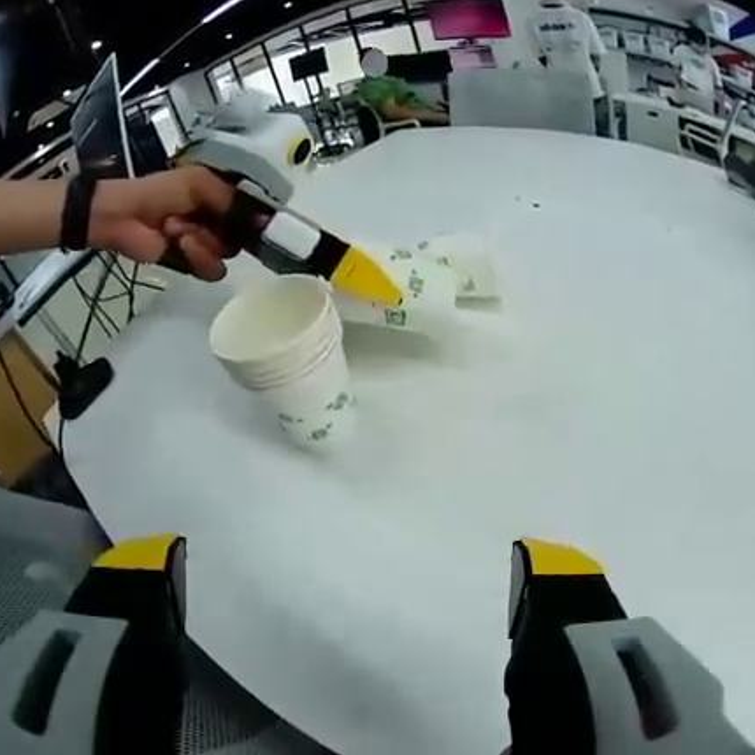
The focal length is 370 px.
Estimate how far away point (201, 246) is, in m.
0.239
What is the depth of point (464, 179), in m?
0.560
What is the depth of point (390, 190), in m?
0.595
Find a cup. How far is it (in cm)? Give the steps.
Pixel: (280, 318)
Opposite edges: (256, 284), (322, 449)
Apparent size = √((322 − 256)² + (449 − 284)²) = 178 px
Physical size ≈ 12.0 cm
Distance from the camera = focal length × physical size ÷ apparent size = 370 × 12.0 ÷ 178 = 24.9 cm
